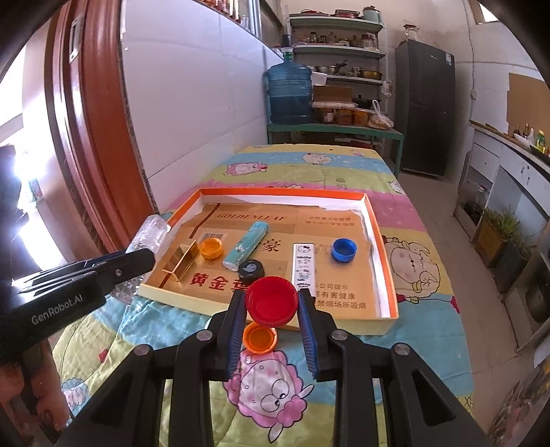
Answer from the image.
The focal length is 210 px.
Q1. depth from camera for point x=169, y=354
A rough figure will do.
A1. 69 millimetres

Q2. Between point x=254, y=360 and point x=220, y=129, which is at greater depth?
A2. Point x=220, y=129

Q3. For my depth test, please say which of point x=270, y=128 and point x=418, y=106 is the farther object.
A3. Point x=418, y=106

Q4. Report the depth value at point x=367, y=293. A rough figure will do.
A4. 211 millimetres

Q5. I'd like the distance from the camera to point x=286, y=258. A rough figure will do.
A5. 261 millimetres

